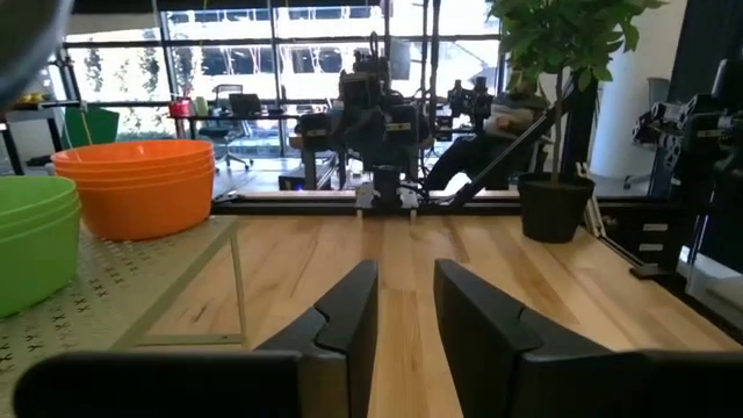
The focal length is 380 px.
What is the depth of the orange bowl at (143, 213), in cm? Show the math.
Real span ≈ 4.2 cm
Opposite edges: (146, 186), (153, 237)
Span in pixels = sqrt((153 - 146)^2 + (237 - 186)^2) = 51 px
Depth = focal length * real span / span in pixels = 380 * 4.2 / 51 = 31.3 cm
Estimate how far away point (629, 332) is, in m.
0.40
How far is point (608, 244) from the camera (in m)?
0.62
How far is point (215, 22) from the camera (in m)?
3.98
